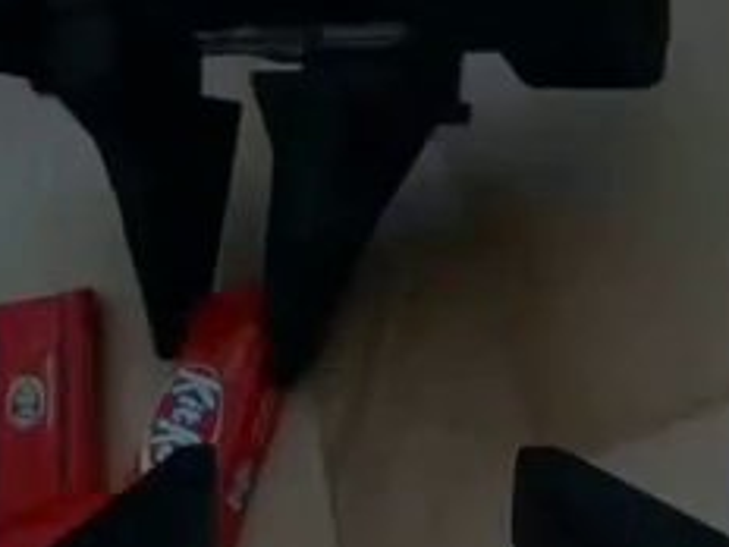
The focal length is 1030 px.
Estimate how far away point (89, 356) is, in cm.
28.8
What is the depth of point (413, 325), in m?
0.242
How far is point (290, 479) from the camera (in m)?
0.232
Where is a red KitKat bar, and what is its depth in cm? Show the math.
Position in the image: (221, 400)
Endpoints: (158, 403), (269, 438)
Span in the image = √((269 - 158)² + (438 - 403)²) = 116 px
Physical span ≈ 2.9 cm
Distance from the camera = focal length · physical span / span in the image = 1030 · 2.9 / 116 = 25.8 cm
